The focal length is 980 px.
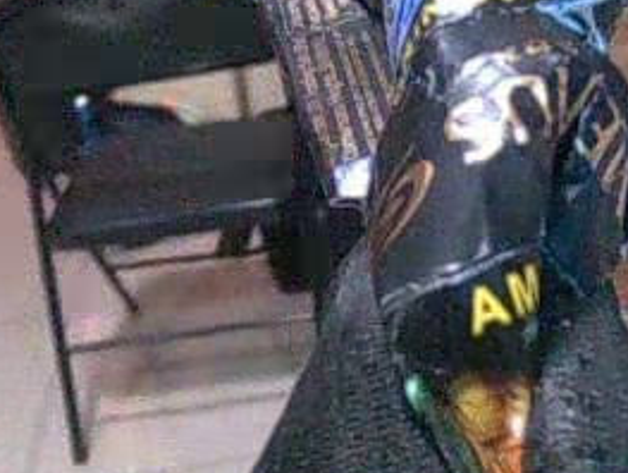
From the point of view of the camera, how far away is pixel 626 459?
0.062m

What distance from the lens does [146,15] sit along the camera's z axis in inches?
47.09

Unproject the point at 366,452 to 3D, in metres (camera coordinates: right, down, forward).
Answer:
(0.003, 0.014, 0.063)

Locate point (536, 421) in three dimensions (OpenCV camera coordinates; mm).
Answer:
(15, 12, 65)

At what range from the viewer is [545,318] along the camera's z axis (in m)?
0.068

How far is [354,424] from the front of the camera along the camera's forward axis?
6.5 centimetres

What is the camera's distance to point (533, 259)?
64 millimetres

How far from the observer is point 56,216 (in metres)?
1.329

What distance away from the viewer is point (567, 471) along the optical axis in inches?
2.45

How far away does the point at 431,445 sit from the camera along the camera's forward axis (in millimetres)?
63

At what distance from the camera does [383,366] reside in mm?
66
